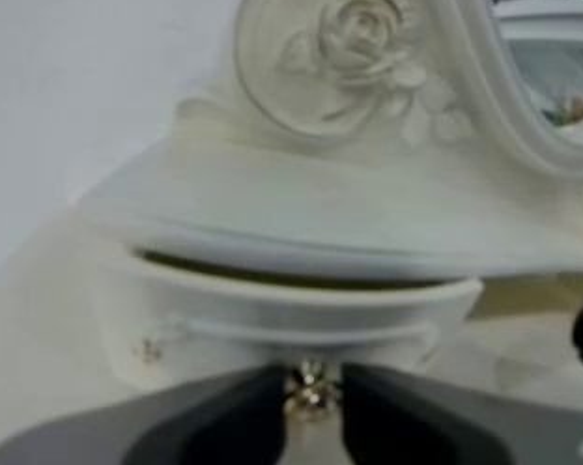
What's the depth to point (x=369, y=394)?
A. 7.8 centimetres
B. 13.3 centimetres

A.

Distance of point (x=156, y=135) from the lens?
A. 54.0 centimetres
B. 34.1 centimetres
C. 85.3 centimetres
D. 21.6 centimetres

D.

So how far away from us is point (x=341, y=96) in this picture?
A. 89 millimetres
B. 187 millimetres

B.

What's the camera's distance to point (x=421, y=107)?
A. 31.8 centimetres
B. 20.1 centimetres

B.

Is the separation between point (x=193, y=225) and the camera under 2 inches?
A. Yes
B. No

B.

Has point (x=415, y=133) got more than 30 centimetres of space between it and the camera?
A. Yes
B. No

B.

